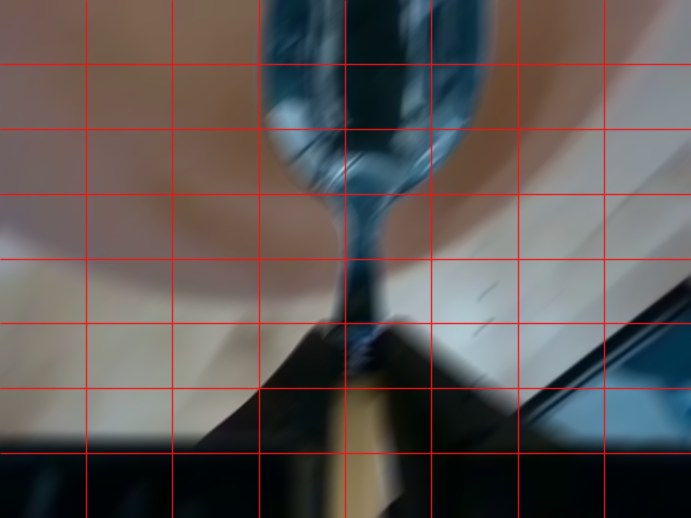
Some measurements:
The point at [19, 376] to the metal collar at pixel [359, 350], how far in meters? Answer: 0.233m
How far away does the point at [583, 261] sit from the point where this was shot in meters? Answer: 0.268m
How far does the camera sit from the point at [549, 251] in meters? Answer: 0.257m
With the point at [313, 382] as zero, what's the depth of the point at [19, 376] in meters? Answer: 0.162m
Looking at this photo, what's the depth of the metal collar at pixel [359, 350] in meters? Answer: 0.093m
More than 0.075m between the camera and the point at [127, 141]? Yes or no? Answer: yes
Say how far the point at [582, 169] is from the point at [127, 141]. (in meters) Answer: 0.199m
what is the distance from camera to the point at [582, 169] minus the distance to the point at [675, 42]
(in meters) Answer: 0.031m
